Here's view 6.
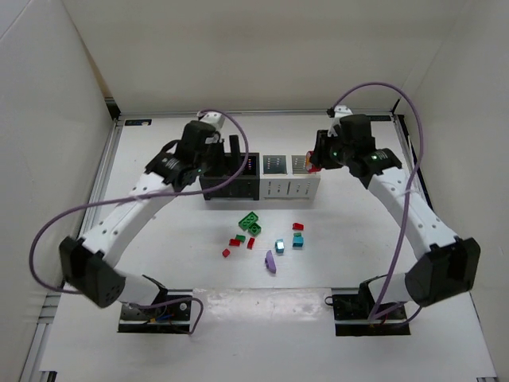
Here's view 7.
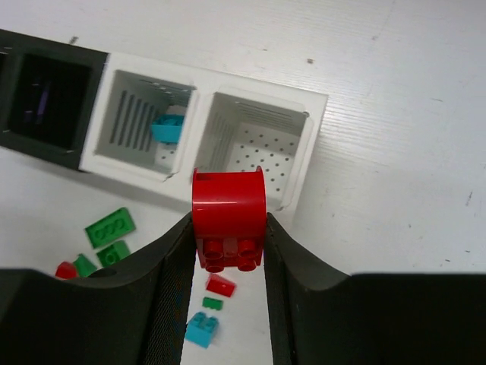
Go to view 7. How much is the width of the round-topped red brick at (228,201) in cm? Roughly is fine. 3
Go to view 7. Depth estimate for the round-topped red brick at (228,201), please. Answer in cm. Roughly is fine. 13
